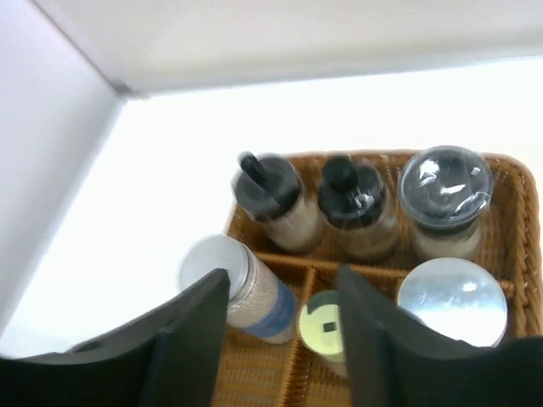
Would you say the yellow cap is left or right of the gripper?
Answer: Right.
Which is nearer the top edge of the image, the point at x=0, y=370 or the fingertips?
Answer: The fingertips are nearer the top of the image than the point at x=0, y=370.
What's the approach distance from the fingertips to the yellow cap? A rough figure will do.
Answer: 3 cm forward.
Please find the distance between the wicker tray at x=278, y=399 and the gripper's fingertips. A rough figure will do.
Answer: It measures 20 cm.
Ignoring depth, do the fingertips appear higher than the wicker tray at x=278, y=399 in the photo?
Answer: Yes.
